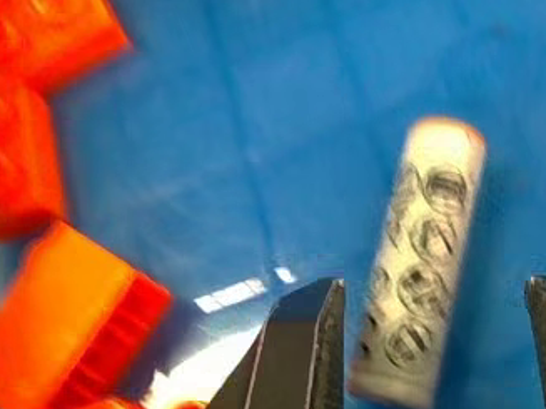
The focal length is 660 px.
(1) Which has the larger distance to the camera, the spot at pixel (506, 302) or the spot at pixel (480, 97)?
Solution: spot at pixel (480, 97)
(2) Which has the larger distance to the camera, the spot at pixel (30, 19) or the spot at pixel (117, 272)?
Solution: spot at pixel (30, 19)
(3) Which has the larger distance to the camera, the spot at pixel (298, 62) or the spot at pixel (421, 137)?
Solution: spot at pixel (298, 62)
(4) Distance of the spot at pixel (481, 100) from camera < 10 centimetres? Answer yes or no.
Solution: No.
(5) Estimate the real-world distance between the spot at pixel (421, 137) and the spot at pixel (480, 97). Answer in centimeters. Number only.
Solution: 2.3
